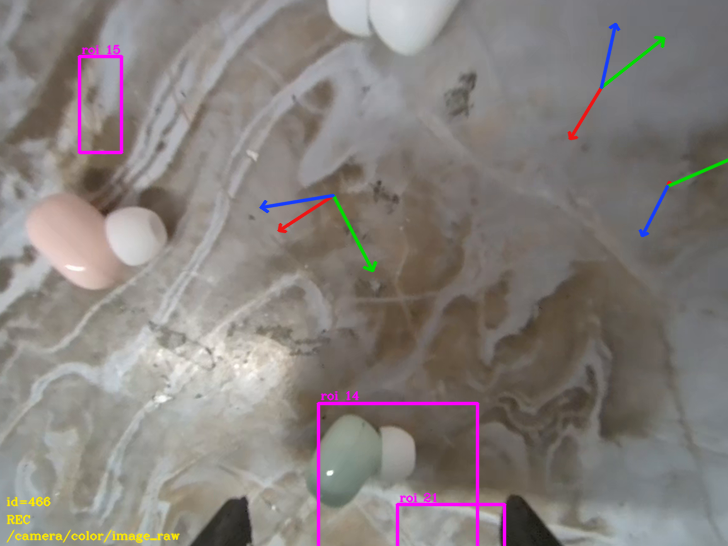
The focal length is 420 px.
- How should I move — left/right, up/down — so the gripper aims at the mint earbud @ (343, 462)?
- Left by 0.007 metres and up by 0.006 metres
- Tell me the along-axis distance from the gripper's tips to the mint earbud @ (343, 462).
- 0.010 metres
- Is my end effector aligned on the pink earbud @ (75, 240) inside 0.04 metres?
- No
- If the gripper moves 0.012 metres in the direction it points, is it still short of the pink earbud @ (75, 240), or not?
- Yes
